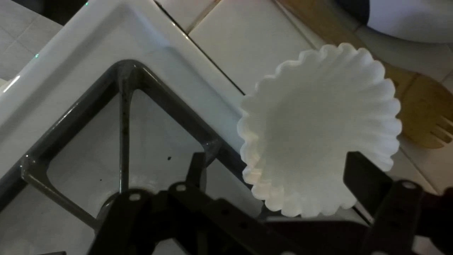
(1) Which half of the photo would you search to find the white fluted paper coffee filter, right or left?
Solution: right
(2) Which side edge, right or left, would the white fluted paper coffee filter leave the frame through if it took the longest horizontal path out?
Solution: left
